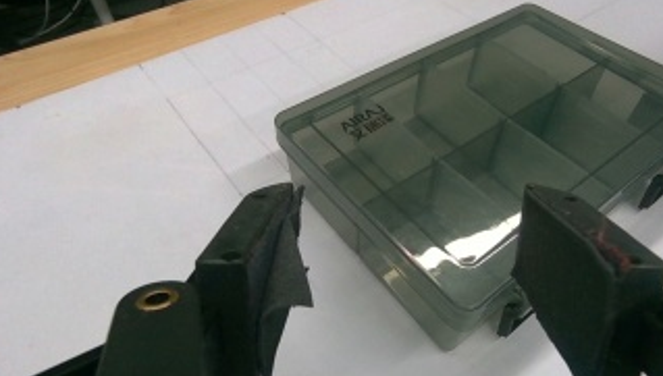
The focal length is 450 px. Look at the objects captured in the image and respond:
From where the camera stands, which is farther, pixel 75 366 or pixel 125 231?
pixel 125 231

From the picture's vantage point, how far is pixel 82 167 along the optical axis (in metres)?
0.268

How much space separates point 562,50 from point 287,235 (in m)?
0.246

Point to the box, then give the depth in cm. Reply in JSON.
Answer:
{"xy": [504, 136], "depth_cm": 22.8}

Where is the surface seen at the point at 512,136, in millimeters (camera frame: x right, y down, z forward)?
(93, -26, 224)

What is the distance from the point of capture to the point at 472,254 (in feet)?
0.550

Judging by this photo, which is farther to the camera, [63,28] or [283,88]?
[63,28]

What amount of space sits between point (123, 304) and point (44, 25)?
1.915 meters

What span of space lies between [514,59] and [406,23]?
12.7 cm

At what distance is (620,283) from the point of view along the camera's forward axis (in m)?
0.065

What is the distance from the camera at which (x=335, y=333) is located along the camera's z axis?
0.198 m

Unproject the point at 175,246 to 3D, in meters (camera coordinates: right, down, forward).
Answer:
(-0.078, 0.029, 0.231)

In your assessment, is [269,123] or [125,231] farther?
[269,123]

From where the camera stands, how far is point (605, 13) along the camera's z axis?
0.371 meters

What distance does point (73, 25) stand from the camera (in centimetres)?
164.2

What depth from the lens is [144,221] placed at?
0.793 feet

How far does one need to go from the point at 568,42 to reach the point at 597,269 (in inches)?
9.56

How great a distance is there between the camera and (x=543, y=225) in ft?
0.278
